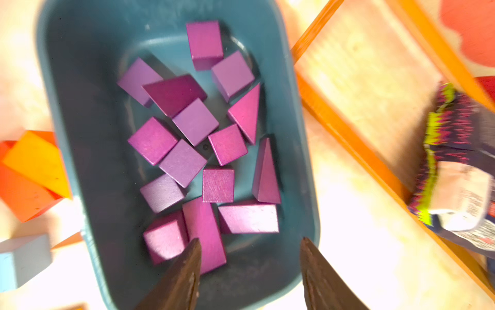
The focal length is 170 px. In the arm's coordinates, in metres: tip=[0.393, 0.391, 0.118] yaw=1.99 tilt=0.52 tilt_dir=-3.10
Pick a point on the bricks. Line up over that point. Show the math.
Bricks: pixel (185, 161)
Going straight down, the gripper lands at: (232, 202)
Offset right in the image: about -0.045 m
Offset up in the image: about 0.042 m
Image right, in the arm's axes = (cos(yaw), sin(yaw)) = (cos(1.99), sin(1.99)) = (-0.407, 0.913)
Image up, in the arm's axes = (-sin(yaw), cos(yaw)) = (-0.913, -0.407)
Move = offset right * image right + offset up * image up = -0.045 * (-0.407, 0.913) + 0.042 * (-0.913, -0.407) = (-0.020, -0.058) m
Target = tip + move = (0.393, 0.391) + (-0.020, -0.058) = (0.373, 0.333) m
Length of the move = sqrt((-0.020)^2 + (-0.058)^2) = 0.061 m
Lined up before the move (within 0.02 m)? 0.061 >= 0.02, so no
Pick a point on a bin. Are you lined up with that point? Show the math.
Bin: pixel (80, 134)
Going straight down, the gripper lands at: (232, 202)
Offset right in the image: about -0.107 m
Offset up in the image: about 0.061 m
Image right, in the arm's axes = (cos(yaw), sin(yaw)) = (cos(1.99), sin(1.99)) = (-0.407, 0.913)
Image up, in the arm's axes = (-sin(yaw), cos(yaw)) = (-0.913, -0.407)
Move = offset right * image right + offset up * image up = -0.107 * (-0.407, 0.913) + 0.061 * (-0.913, -0.407) = (-0.012, -0.123) m
Target = tip + move = (0.393, 0.391) + (-0.012, -0.123) = (0.381, 0.268) m
Length of the move = sqrt((-0.012)^2 + (-0.123)^2) = 0.124 m
Lined up (within 0.02 m)? 0.124 >= 0.02, so no
